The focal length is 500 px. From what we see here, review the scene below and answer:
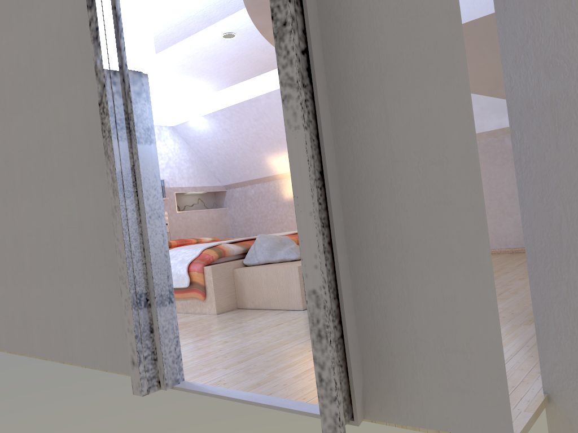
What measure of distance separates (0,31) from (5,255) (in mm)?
1374

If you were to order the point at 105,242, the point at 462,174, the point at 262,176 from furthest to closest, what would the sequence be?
the point at 262,176 > the point at 105,242 > the point at 462,174

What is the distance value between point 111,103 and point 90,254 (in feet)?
2.84

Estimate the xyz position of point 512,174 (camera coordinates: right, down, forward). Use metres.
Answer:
(2.33, -0.44, 5.23)

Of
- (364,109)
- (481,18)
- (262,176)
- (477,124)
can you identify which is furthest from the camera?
(262,176)

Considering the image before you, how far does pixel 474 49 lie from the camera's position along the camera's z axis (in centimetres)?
468

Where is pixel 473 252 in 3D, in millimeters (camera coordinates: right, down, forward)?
(470, 91, 1276)

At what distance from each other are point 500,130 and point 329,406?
4590 millimetres

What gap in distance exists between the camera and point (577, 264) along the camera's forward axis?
144 cm

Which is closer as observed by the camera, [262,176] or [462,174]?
[462,174]

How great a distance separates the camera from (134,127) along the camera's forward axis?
6.69 feet

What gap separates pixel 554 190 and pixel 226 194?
6793 millimetres

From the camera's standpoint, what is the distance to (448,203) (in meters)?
1.31

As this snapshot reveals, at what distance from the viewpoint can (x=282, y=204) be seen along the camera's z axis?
727 centimetres

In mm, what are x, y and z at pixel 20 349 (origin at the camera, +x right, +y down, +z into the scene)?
(-1685, 834, 3142)

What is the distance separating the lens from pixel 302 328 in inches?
113

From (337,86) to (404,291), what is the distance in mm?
637

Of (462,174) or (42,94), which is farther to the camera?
(42,94)

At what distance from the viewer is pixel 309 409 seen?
163 centimetres

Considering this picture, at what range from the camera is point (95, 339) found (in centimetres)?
254

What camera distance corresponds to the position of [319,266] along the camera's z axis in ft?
4.51

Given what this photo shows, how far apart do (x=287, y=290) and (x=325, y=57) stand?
2213 mm

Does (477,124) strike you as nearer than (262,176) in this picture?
Yes
